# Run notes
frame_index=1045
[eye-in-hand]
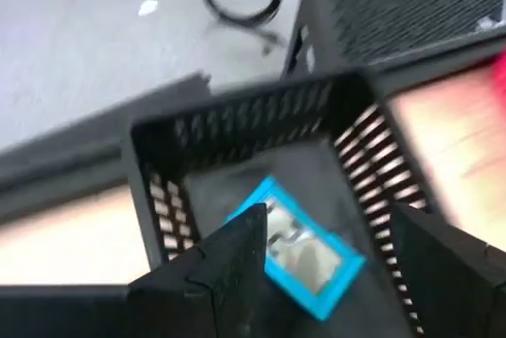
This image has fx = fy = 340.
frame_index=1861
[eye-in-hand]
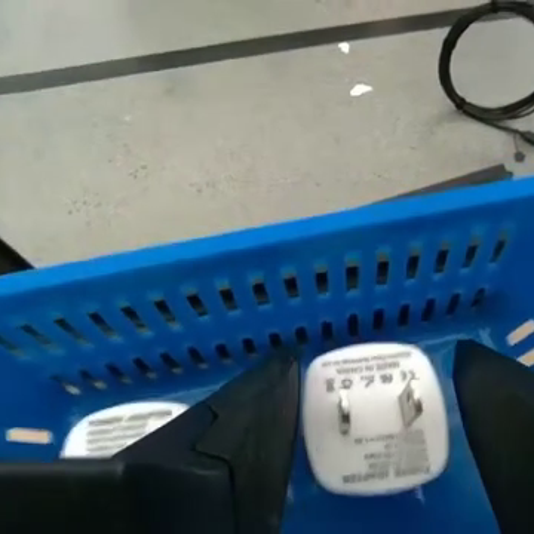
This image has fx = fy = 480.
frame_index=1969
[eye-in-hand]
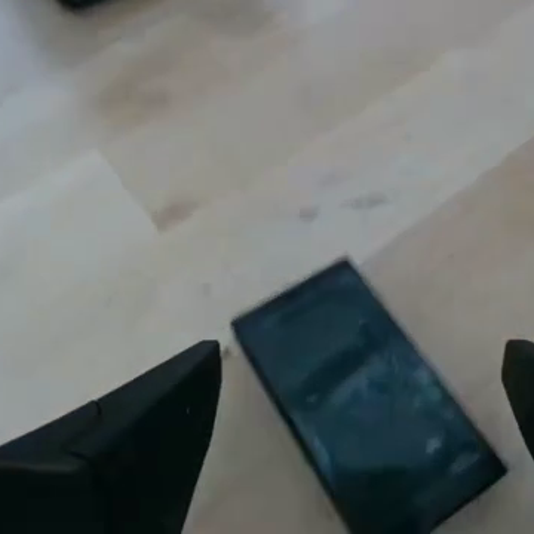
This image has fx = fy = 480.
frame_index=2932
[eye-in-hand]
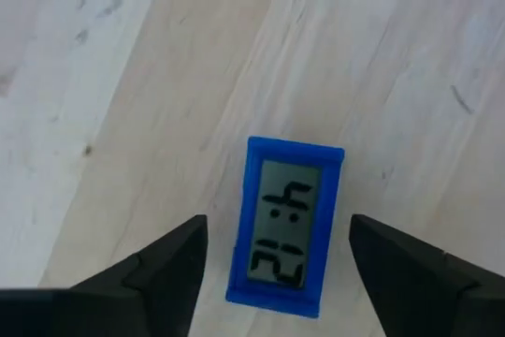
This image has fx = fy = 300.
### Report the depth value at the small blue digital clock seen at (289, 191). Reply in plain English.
I'd say 10.5 cm.

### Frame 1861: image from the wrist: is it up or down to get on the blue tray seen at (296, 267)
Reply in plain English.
Up, as the camera sees it.

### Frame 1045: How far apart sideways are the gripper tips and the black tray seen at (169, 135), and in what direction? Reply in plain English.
I'd say 6.2 cm left.

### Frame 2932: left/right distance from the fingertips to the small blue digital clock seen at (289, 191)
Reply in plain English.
My estimate is 0.4 cm right.

